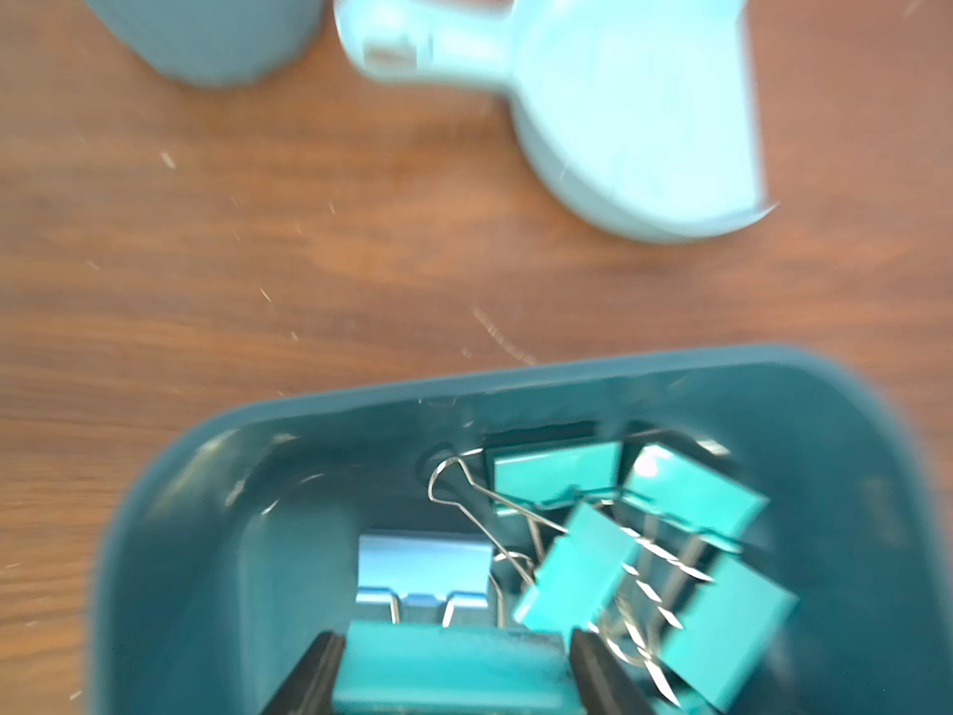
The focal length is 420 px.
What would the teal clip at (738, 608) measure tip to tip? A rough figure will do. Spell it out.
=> fifty-one millimetres
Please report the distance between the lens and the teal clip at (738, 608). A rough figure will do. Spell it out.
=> one hundred seventy-two millimetres
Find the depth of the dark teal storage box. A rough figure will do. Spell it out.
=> one hundred fifty-two millimetres
